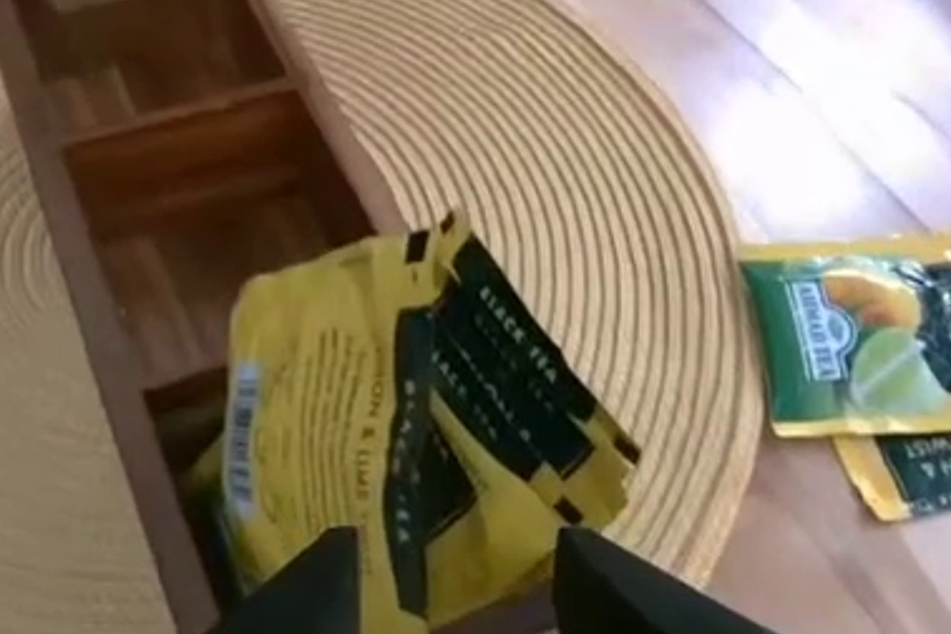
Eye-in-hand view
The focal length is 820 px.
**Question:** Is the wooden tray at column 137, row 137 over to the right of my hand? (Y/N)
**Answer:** N

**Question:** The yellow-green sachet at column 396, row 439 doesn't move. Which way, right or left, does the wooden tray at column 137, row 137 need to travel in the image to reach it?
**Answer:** right

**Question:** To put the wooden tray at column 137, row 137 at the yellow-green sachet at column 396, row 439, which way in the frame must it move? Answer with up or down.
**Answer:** down

